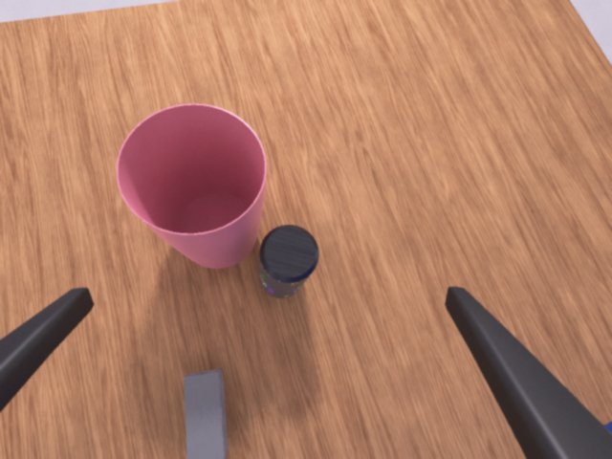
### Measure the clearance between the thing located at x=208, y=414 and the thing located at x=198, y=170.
11.1 cm

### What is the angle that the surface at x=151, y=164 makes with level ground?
88 deg

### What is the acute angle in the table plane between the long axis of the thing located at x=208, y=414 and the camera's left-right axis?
82 deg

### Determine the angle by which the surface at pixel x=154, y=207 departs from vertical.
3 deg

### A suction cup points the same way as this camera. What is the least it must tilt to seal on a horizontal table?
19 deg

